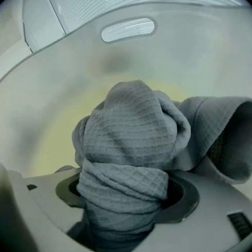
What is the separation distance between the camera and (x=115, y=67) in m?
0.28

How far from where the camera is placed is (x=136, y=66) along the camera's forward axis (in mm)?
280

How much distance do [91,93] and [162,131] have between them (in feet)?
1.06

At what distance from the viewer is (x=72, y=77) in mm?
272

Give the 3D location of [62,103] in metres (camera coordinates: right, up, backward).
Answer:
(-0.286, 0.102, -0.283)

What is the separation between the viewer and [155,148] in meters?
0.07

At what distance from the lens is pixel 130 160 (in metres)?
0.07

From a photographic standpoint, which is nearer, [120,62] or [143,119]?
[143,119]

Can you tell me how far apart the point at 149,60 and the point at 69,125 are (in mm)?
453

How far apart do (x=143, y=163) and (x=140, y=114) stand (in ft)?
0.15

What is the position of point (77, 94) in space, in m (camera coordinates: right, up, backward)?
(-0.208, 0.138, -0.286)

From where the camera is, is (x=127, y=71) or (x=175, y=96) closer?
(x=127, y=71)

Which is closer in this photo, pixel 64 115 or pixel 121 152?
pixel 121 152

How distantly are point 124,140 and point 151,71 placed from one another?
355mm

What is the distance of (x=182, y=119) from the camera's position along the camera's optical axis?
0.08m

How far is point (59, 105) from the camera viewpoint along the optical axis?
282 millimetres

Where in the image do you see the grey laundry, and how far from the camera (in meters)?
[131, 130], 0.070 meters

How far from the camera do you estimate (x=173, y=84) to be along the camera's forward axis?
12.56 inches
